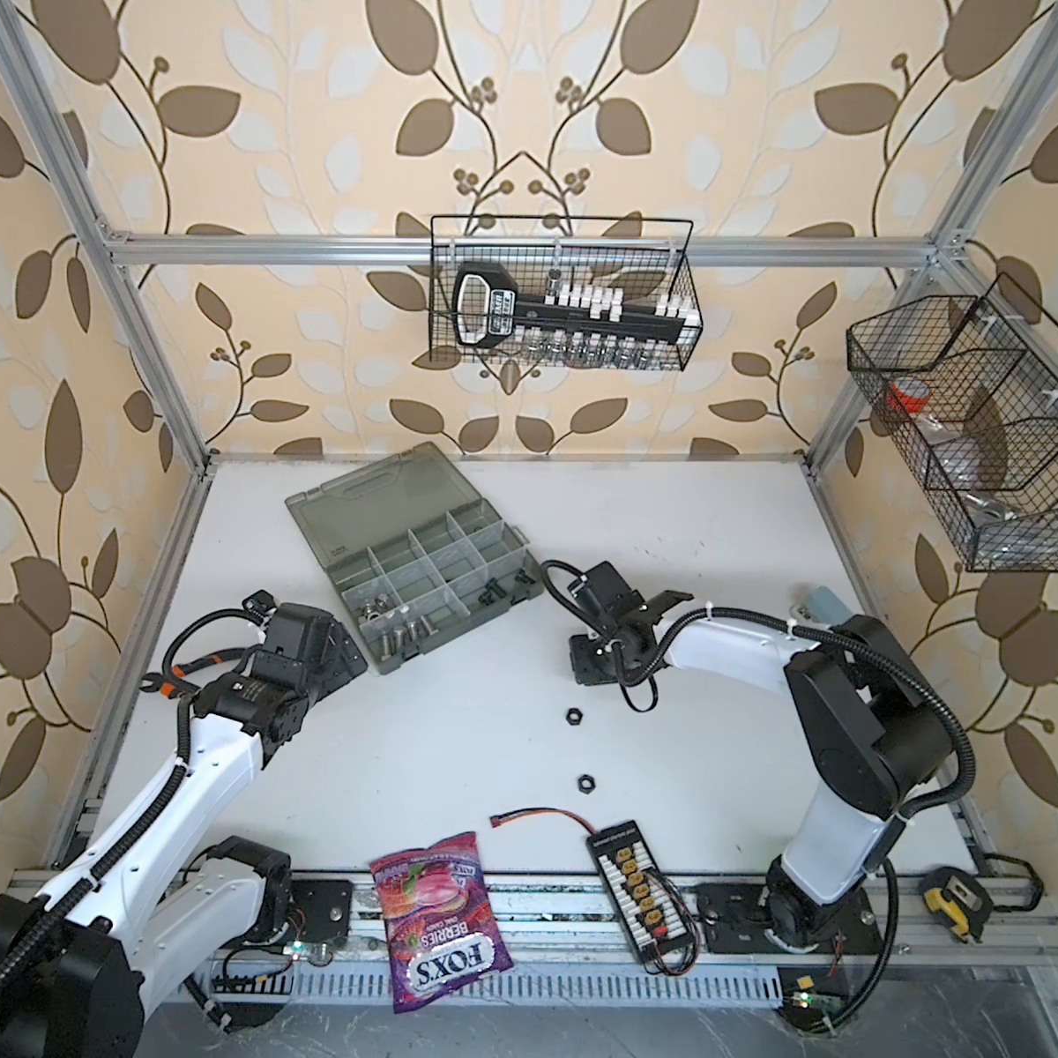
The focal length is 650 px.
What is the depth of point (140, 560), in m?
1.08
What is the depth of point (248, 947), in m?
0.73
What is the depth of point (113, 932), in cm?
41.3
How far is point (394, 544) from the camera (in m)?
1.08
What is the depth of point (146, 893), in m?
0.45
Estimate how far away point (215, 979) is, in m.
0.73
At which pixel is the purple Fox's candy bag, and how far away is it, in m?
(444, 933), 0.719 m
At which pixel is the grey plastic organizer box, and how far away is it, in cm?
(413, 553), 108.2 cm
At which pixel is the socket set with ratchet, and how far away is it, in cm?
(555, 324), 85.0 cm
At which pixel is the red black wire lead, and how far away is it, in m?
(495, 819), 0.824 m
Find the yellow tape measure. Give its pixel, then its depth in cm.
(942, 891), 74.5 cm
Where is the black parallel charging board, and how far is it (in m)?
(648, 913), 0.736 m
